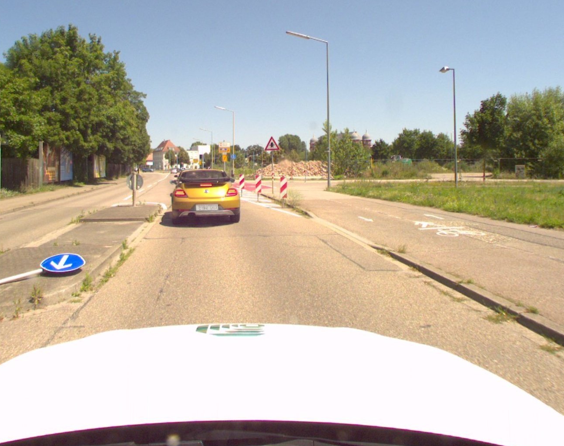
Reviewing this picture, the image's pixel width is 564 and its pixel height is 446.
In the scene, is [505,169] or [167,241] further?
[505,169]

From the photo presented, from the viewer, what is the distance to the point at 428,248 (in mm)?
7667

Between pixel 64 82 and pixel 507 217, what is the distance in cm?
2727

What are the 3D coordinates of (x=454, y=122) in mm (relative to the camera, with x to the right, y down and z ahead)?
(10069, -6029, 26292)

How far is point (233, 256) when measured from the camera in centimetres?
689

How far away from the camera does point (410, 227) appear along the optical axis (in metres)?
9.93

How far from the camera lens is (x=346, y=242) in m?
8.48

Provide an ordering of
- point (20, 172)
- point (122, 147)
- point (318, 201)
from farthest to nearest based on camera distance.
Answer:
point (122, 147) > point (20, 172) > point (318, 201)

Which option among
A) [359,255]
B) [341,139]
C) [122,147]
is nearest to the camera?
[359,255]

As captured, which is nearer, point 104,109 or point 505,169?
point 104,109

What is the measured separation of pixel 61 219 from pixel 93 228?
8.95ft

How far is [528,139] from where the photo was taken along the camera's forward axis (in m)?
44.3

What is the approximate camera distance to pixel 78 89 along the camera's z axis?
2721 cm

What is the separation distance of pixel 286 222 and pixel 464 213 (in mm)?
4939

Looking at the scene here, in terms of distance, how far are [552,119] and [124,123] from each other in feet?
132

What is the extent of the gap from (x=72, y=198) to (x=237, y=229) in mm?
14439

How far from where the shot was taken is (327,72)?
77.0 feet

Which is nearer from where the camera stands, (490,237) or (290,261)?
(290,261)

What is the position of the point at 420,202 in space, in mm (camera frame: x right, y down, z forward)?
(4458, -749, 14881)

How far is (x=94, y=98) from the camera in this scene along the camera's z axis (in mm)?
28951

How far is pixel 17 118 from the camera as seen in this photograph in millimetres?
18959

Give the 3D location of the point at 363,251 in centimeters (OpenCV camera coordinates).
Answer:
(131, 45, 759)

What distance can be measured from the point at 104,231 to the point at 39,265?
4185mm
